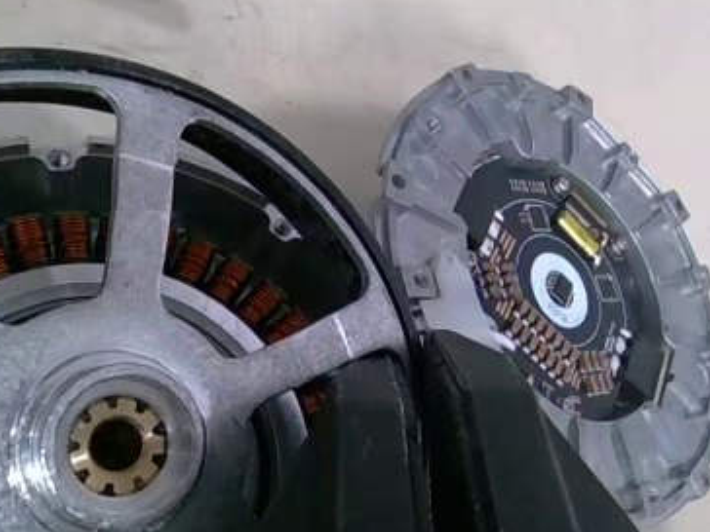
the spot at (525, 269) further from lens than the spot at (55, 236)
Answer yes or no.
yes
which is deeper the spot at (422, 310) or the spot at (502, 531)
spot at (422, 310)
Let me check the distance from the spot at (422, 310) to the spot at (55, 236). (Unit: centimeters) Roughly is fine.
5
